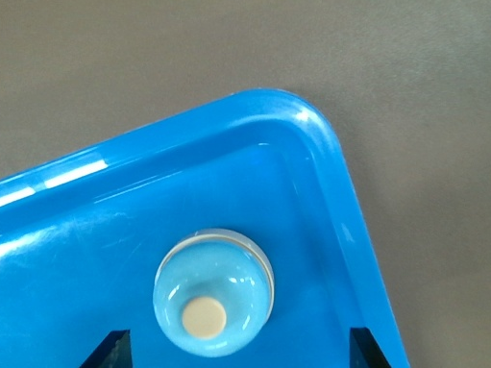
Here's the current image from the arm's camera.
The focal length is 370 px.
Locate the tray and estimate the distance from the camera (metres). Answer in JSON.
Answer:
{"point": [340, 189], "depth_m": 0.167}
